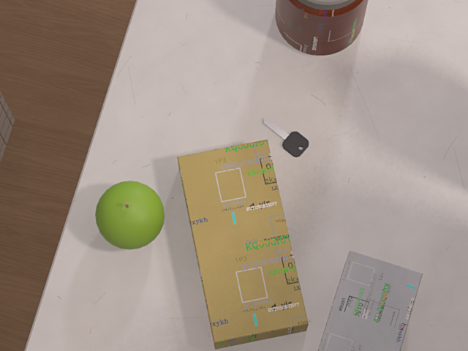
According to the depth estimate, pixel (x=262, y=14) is four feet from the camera.
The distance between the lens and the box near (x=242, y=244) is four feet.
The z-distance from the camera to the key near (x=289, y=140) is four feet.
